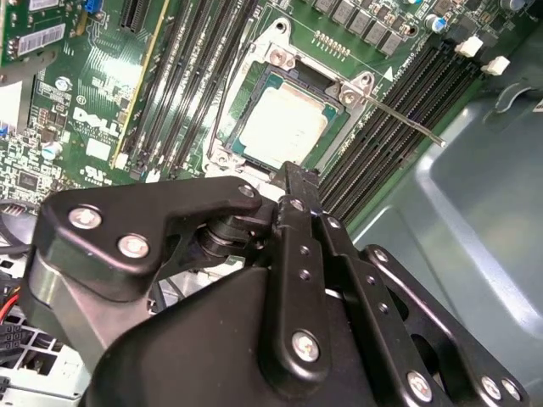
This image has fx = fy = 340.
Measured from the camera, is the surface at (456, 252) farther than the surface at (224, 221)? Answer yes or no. yes
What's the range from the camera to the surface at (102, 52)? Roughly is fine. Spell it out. eighteen centimetres
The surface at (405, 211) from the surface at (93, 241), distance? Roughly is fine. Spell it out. nineteen centimetres
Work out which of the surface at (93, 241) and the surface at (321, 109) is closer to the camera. the surface at (93, 241)
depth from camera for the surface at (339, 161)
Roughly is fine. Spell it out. twenty-two centimetres
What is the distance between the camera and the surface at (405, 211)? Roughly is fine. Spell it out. twenty-two centimetres
